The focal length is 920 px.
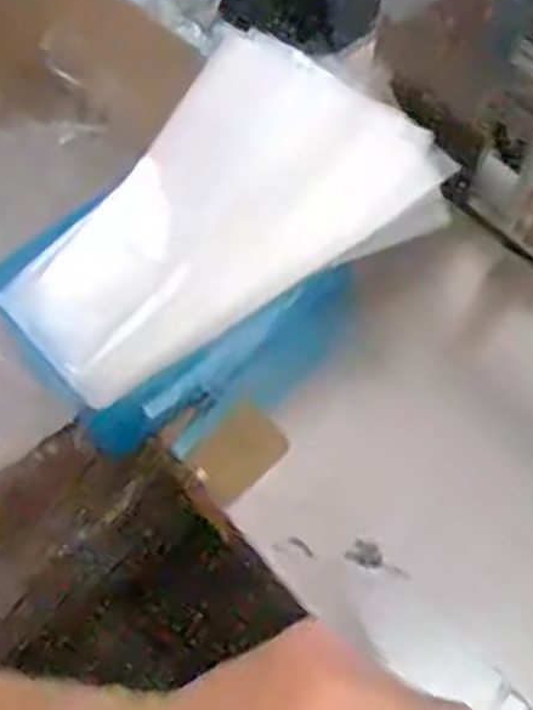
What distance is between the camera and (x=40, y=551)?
0.52 meters

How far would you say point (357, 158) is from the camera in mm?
501

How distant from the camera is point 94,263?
1.744 feet

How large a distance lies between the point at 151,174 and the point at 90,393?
13.6 cm

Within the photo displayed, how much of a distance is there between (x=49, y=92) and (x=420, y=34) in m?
0.44

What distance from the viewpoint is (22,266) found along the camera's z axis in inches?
21.14

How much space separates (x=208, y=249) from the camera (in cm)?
51.7

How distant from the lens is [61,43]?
0.91 m

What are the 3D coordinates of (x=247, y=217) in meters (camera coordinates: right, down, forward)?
(-0.011, -0.079, 0.516)

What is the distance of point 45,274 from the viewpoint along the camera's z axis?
1.756ft

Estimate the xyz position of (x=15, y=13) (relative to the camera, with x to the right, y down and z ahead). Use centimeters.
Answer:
(-25.0, -33.8, 86.3)

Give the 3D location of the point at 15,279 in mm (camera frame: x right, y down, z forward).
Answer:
(-148, -45, 534)

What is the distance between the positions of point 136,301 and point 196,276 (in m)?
0.04

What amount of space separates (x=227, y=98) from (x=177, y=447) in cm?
21.0

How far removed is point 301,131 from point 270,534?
225 millimetres

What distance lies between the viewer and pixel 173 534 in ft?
1.72

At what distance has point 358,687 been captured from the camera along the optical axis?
0.28m

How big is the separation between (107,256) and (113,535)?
15.6cm
